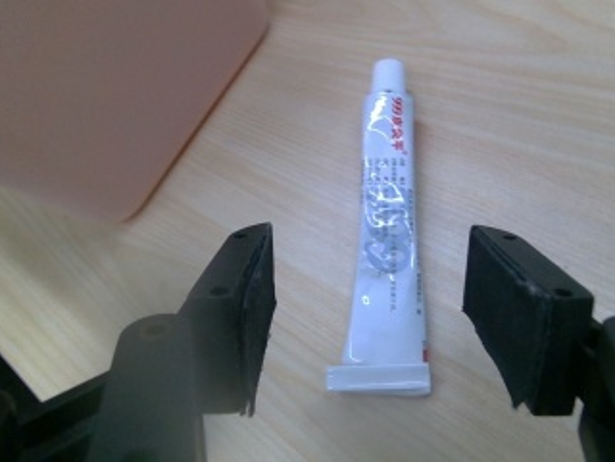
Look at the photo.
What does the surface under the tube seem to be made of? Light wood or wood-look laminate
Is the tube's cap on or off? On
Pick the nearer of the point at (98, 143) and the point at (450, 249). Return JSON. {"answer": "point at (450, 249)"}
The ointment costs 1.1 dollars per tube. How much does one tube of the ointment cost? 1.1 dollars
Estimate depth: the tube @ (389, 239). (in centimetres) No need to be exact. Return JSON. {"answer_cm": 15}
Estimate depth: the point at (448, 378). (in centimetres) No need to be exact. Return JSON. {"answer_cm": 14}
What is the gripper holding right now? Nothing
